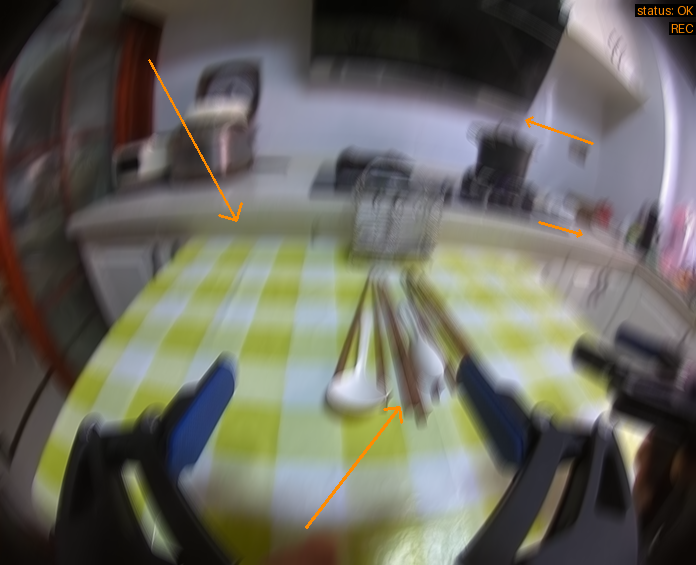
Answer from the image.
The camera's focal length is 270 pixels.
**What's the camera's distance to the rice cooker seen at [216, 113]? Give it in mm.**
Its depth is about 583 millimeters.

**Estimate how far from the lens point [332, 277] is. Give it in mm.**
I'd estimate 444 millimeters.

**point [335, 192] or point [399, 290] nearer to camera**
Point [399, 290] is nearer.

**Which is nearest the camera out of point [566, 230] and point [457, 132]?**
Point [566, 230] is closer to the camera.

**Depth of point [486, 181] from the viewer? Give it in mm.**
Looks like 717 millimeters.

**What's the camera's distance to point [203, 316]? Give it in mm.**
Somewhere near 332 millimeters.

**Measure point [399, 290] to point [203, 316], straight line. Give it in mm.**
Estimated: 298 millimeters.

